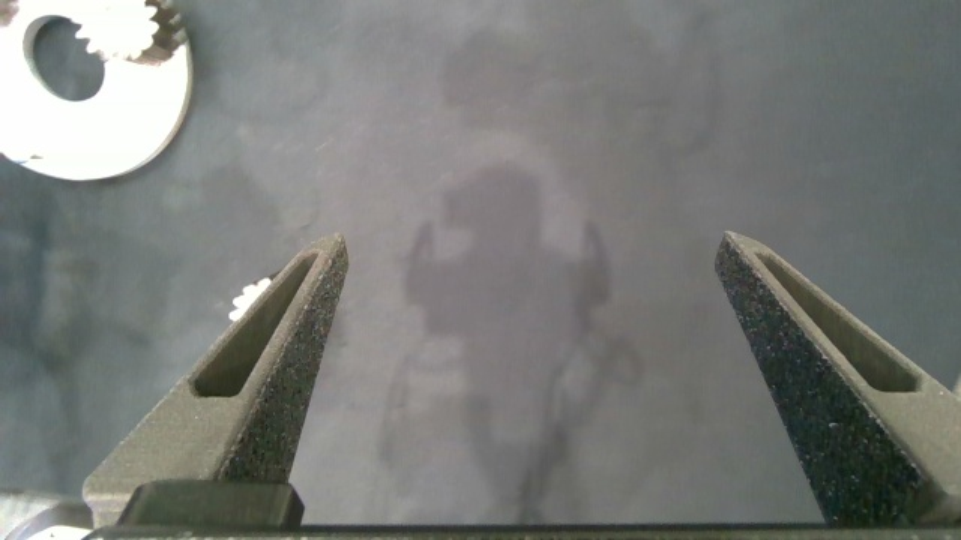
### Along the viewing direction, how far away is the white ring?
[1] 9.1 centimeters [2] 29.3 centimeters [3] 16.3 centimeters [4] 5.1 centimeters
2

